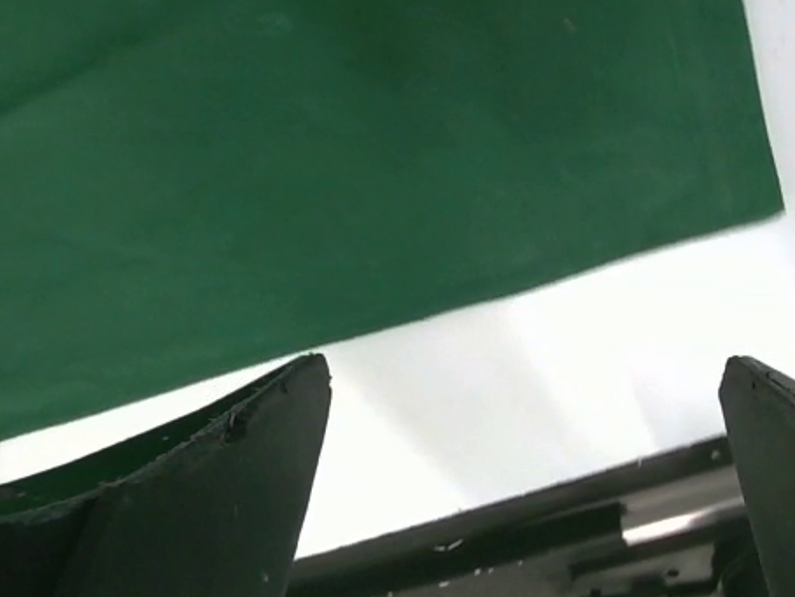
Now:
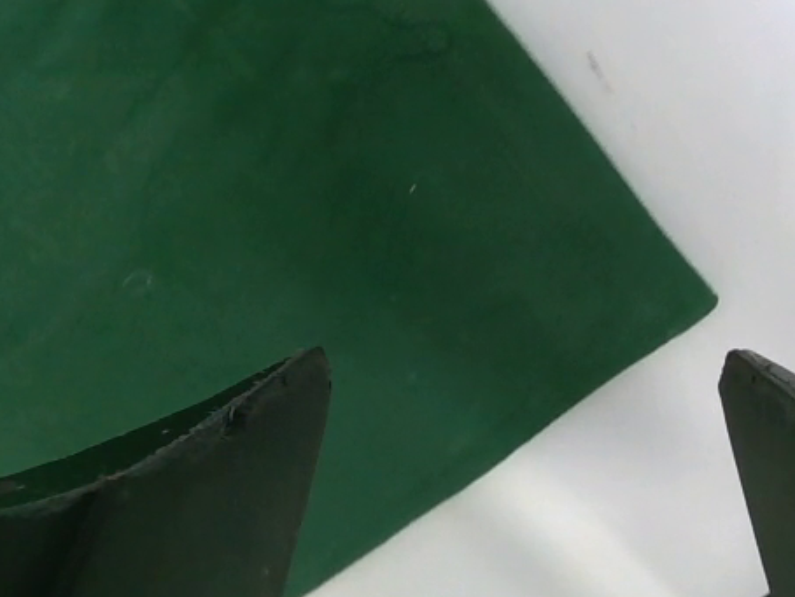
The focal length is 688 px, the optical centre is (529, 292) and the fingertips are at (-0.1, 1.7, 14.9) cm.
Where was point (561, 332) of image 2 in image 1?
[645, 195]
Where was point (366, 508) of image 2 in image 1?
[420, 287]
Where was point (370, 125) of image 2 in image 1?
out of view
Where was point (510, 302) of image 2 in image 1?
[613, 155]
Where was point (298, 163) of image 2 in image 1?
out of view
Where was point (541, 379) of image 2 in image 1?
[610, 227]
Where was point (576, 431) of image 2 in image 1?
[619, 279]
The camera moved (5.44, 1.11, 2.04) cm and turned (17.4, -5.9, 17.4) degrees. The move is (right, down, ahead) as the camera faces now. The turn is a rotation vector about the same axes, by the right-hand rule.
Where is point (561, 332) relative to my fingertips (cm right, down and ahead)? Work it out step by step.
Same point in image 1: (645, 195)
Lens distortion: small
Without the rotation = (645, 195) rotated by (-17.4, 5.9, -17.4) degrees = (715, 361)
Parallax in x = 715 − 561 = 154 px
Pixels from centre = 715 − 529 = 186 px
Depth = (focal length × move right − pixels from centre × move ahead) ÷ parallax = (688 × 5.44 − 186 × 2.04) ÷ 154 = (3742.72 − 379.44) ÷ 154 = 3363.28 ÷ 154 = 21.8 cm
Right of the camera = (x − centre x) × depth ÷ focal length = (561 − 529) × 21.8 ÷ 688 = 1.0 cm
Down from the camera = (y − centre y) × depth ÷ focal length = (332 − 292) × 21.8 ÷ 688 = 1.3 cm
Offset = (right, down, depth) − fingertips = (1.0, 1.3, 21.8) − (-0.1, 1.7, 14.9) = (1.1, -0.4, 6.9) cm
Would closing now pinch that exact spot? no
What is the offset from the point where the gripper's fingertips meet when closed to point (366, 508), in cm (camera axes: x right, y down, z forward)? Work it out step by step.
Same point in image 1: (420, 287)
Lens distortion: small
Without the rotation = (420, 287) rotated by (-17.4, 5.9, -17.4) degrees = (524, 522)
Parallax in x = 524 − 366 = 158 px
Pixels from centre = 524 − 529 = -5 px
Depth = (focal length × move right − pixels from centre × move ahead) ÷ parallax = (688 × 5.44 − (-5) × 2.04) ÷ 158 = (3742.72 − (-10.2)) ÷ 158 = 3752.92 ÷ 158 = 23.8 cm
Right of the camera = (x − centre x) × depth ÷ focal length = (366 − 529) × 23.8 ÷ 688 = -5.6 cm
Down from the camera = (y − centre y) × depth ÷ focal length = (508 − 292) × 23.8 ÷ 688 = 7.5 cm
Offset = (right, down, depth) − fingertips = (-5.6, 7.5, 23.8) − (-0.1, 1.7, 14.9) = (-5.5, 5.8, 8.9) cm
Would closing now pinch that exact spot? no
